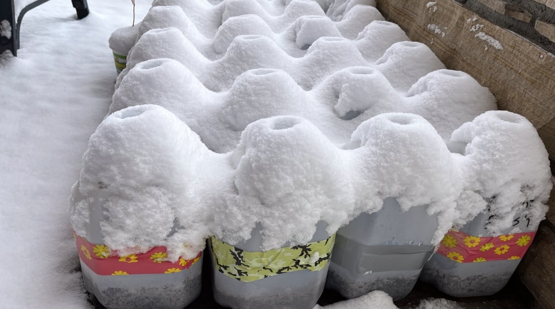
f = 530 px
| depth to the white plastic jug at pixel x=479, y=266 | 0.72 meters |
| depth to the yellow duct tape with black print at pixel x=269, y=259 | 0.63 meters |
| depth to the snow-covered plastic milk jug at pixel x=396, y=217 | 0.65 meters |
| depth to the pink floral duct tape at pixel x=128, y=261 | 0.62 meters |
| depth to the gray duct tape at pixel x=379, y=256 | 0.68 meters |
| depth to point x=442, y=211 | 0.65 meters |
